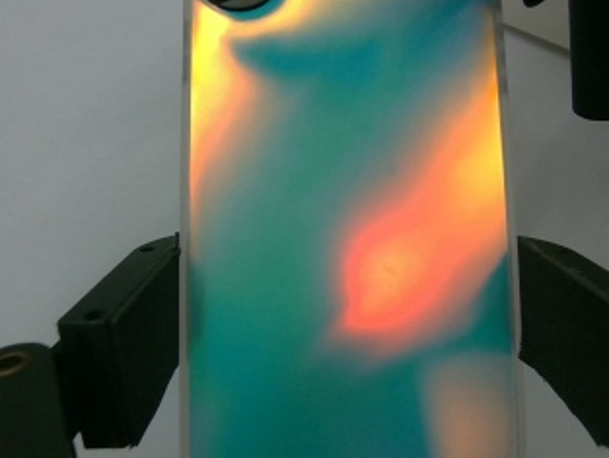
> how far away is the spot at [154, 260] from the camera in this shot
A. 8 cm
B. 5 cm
A
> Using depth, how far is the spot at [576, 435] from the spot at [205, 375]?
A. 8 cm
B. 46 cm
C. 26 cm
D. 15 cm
D
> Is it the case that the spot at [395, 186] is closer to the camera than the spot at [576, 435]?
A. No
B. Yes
B
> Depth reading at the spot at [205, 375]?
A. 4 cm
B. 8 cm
B
